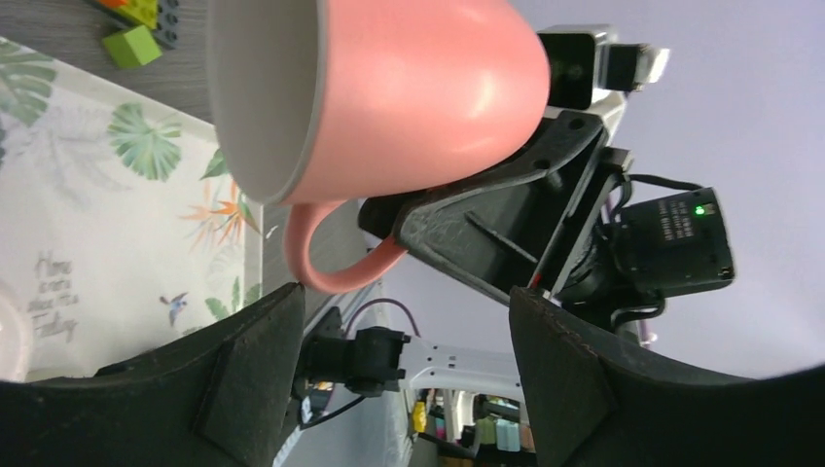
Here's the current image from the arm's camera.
<question>Are my fingertips within 39 centimetres of the tray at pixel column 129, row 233?</question>
<answer>yes</answer>
<question>Am I, at my fingertips, closer than 3.5 centimetres to the handle?</question>
<answer>yes</answer>
<question>How close are the fingertips to the mug at pixel column 379, row 94, distance-wise? Report lengths in cm. Round it. Digits only.</question>
<answer>7</answer>
